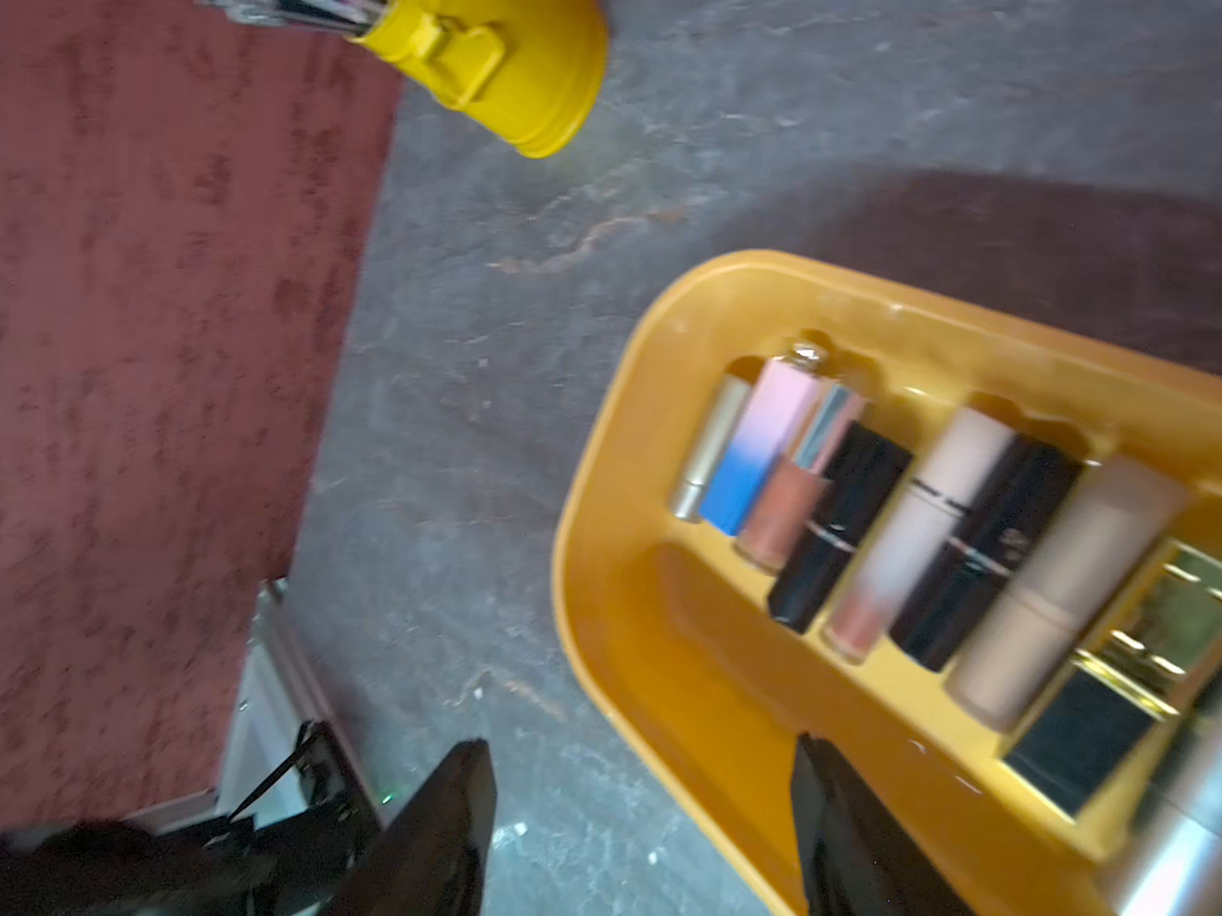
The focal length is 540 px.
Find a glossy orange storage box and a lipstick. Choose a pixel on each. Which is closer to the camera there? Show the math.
Glossy orange storage box: at (703, 680), depth ≈ 23.4 cm
Lipstick: at (867, 467), depth ≈ 19.3 cm
Compare the depths: 19.3 < 23.4
Answer: lipstick
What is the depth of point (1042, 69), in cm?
18.5
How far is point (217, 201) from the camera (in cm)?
48.1
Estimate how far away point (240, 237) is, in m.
0.501
